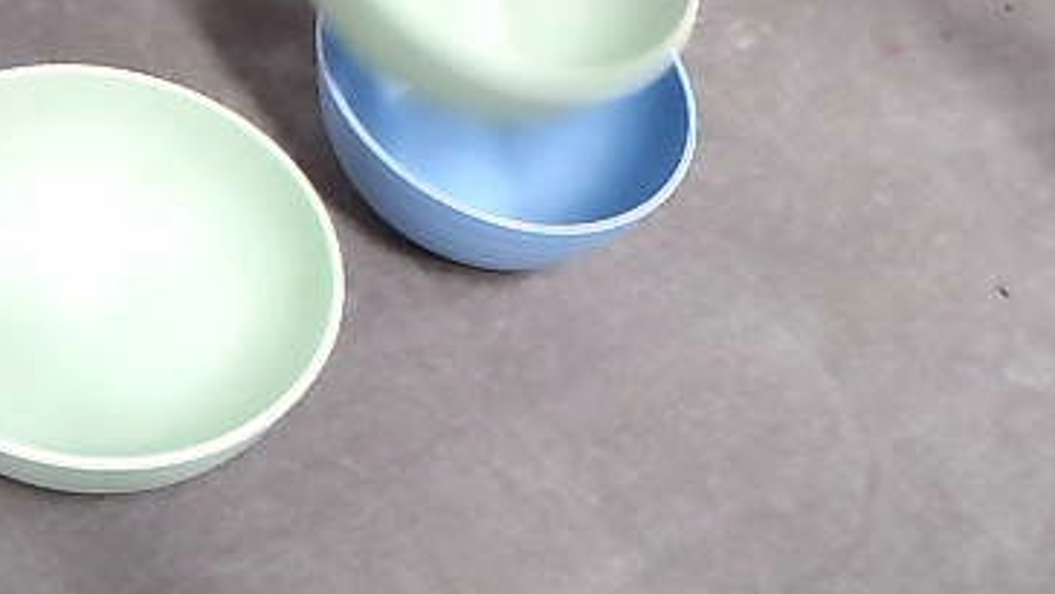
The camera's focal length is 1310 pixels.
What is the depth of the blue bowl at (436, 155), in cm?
44.4
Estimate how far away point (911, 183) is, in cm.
57.2
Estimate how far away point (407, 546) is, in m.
0.417
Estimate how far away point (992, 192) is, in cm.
58.5
